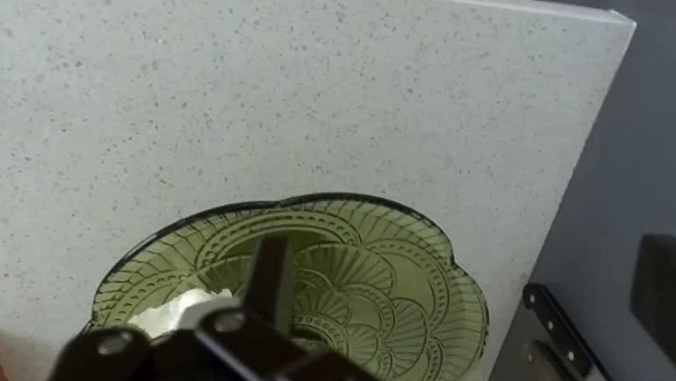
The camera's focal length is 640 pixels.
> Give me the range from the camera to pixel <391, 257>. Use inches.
about 17.6 in
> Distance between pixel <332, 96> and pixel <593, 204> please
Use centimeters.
about 25.1 cm
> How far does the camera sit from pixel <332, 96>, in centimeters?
about 49.7 cm
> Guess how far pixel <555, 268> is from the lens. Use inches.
about 23.8 in
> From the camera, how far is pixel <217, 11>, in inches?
about 17.5 in
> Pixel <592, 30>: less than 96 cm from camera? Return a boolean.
true
